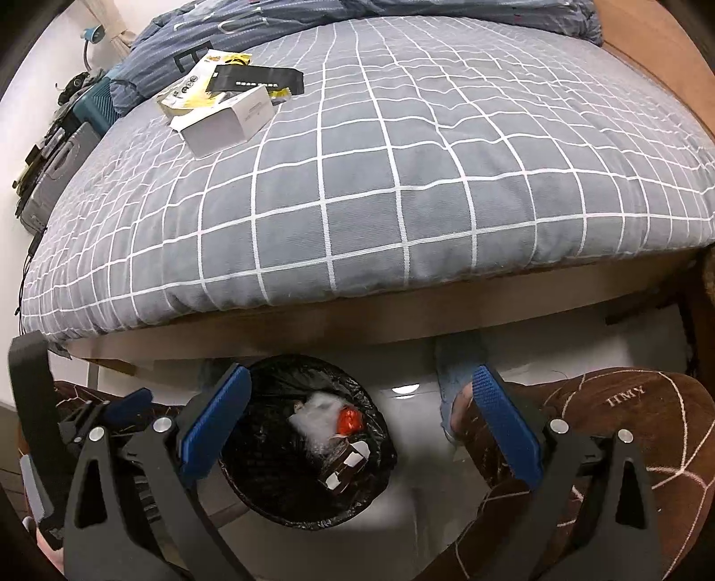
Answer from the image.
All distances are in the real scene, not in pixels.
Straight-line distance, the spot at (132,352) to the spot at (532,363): 35.2 inches.
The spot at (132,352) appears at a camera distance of 16.0 inches.
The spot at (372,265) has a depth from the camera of 6.9 inches.
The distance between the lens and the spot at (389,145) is 6.9 inches.
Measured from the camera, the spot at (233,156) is 7.7 inches away.
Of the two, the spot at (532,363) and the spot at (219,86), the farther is the spot at (532,363).
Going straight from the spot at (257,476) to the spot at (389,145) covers 20.4 inches.
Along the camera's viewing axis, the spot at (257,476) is 14.9 inches out.
